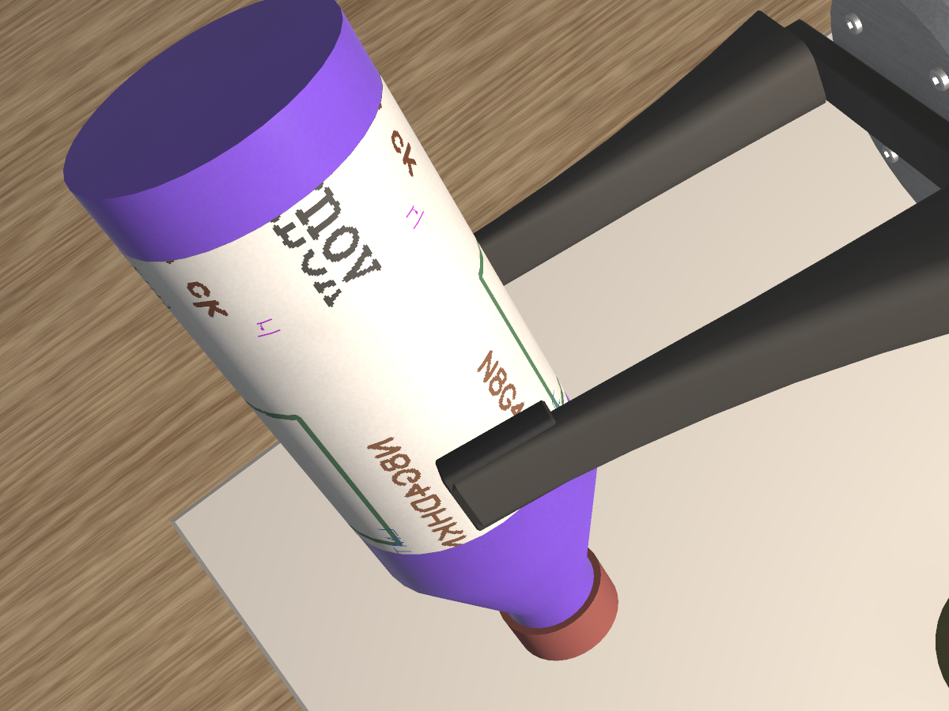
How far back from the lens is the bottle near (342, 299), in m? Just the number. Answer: 0.22
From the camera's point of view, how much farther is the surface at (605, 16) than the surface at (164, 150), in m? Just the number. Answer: 1.20
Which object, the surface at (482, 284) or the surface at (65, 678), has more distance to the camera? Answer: surface at (65, 678)
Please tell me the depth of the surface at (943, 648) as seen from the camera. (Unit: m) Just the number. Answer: 0.51
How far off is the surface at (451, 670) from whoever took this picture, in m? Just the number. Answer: 0.52
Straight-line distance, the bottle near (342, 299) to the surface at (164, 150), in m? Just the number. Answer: 0.04
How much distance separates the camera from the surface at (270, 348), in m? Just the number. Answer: 0.23
